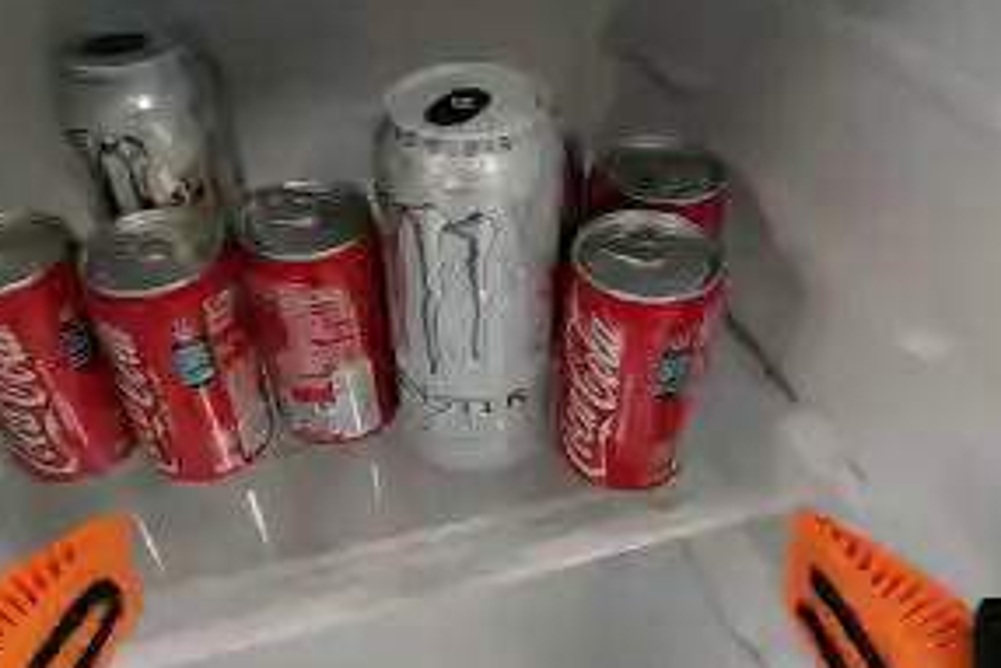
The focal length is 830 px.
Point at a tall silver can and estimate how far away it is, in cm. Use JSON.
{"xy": [467, 134], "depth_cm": 26.3}
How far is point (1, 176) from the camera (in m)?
0.446
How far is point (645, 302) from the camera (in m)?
0.285
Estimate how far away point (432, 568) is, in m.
0.310
